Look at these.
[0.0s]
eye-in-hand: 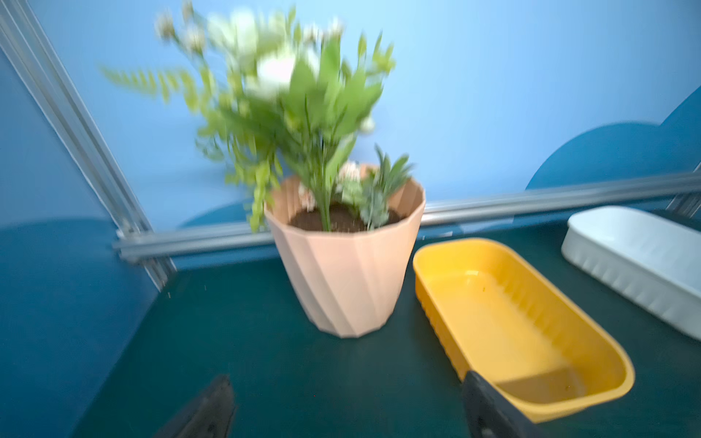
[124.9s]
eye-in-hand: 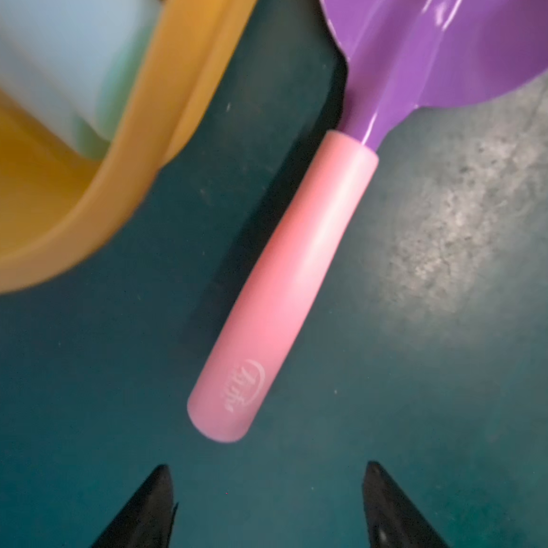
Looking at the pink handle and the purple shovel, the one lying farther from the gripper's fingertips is the purple shovel.
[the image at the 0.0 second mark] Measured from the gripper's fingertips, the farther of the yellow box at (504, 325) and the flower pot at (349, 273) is the yellow box.
